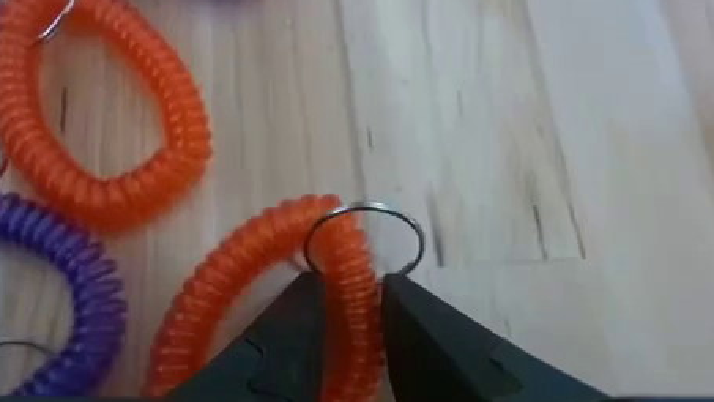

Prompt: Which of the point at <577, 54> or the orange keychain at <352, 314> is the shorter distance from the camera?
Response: The orange keychain at <352, 314>.

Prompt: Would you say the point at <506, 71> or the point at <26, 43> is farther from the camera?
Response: The point at <506, 71>.

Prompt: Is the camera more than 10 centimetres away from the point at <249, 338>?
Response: Nope.

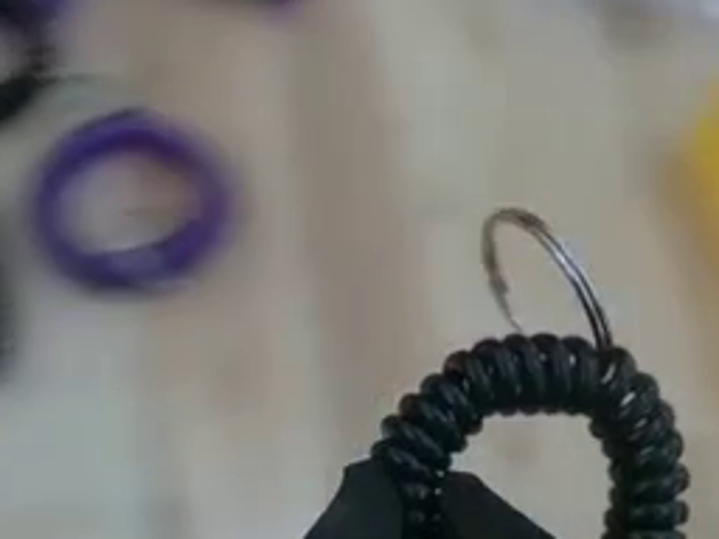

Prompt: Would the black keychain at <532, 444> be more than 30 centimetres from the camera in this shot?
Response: Nope.

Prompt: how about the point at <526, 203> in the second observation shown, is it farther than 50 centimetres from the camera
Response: Nope.

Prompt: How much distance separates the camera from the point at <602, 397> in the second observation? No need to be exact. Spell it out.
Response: Eleven centimetres.

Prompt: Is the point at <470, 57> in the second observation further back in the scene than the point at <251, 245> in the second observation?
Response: Yep.

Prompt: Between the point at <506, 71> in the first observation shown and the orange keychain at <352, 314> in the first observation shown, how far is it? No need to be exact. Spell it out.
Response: Eight centimetres.

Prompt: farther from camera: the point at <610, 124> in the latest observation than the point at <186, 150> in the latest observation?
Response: Yep.

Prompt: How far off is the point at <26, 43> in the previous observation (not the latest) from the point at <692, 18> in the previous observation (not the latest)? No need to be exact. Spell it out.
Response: Eighteen centimetres.

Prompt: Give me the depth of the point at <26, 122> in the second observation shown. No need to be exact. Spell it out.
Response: Twenty-four centimetres.

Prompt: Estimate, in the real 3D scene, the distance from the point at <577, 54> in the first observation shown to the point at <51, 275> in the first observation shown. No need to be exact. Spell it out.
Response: Fourteen centimetres.

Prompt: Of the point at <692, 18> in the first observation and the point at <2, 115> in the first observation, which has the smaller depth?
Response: The point at <2, 115> in the first observation.

